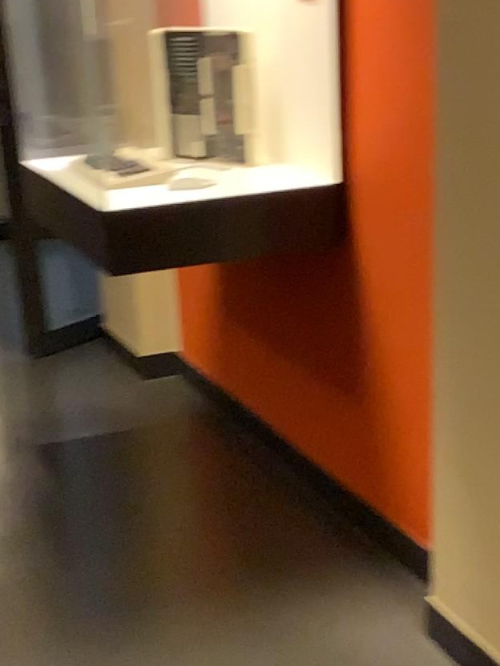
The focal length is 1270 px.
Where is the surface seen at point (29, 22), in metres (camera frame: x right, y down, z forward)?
(-0.81, -1.13, 4.80)

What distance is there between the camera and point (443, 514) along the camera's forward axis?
2420mm

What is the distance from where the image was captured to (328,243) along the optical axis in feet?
10.3

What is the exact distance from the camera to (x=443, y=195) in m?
2.28

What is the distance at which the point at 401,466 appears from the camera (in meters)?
2.84

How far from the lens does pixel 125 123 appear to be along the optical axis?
12.3ft

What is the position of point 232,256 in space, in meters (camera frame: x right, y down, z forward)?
(-0.04, -0.18, 3.12)

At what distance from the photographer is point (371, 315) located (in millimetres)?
2922

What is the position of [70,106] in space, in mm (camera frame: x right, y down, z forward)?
(-655, -825, 4778)

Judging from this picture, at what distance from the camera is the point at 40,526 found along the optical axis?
3423 millimetres

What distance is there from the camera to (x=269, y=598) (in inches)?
115

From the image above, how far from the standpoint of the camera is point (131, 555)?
3.21m
